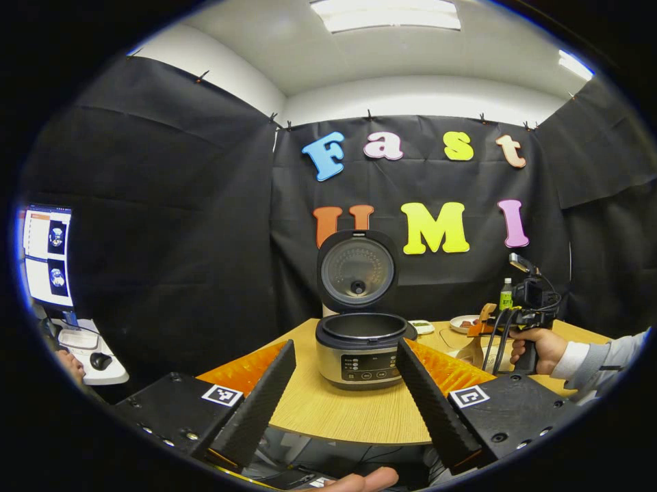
Query: Could you work out the distance between the point at (210, 367) and the rice cooker at (361, 349)? Tell me briefly.
Result: Estimated: 854 millimeters.
Query: How much deeper does the point at (322, 259) sit in the image than the rice cooker at (361, 349)? Tell me briefly.
Result: Just about 206 millimeters.
Query: the point at (350, 261) further than 270 millimeters from cam
Result: Yes.
Query: What depth does the camera see the point at (210, 367) at? Tell me briefly.
Result: Approximately 753 millimeters.
Query: Please compute the straight-line distance between the point at (419, 119) and the point at (322, 259). Tell me briefly.
Result: Roughly 1248 millimeters.
Query: the depth at the point at (416, 309)? Tell me briefly.
Result: The point at (416, 309) sits about 955 millimeters away.
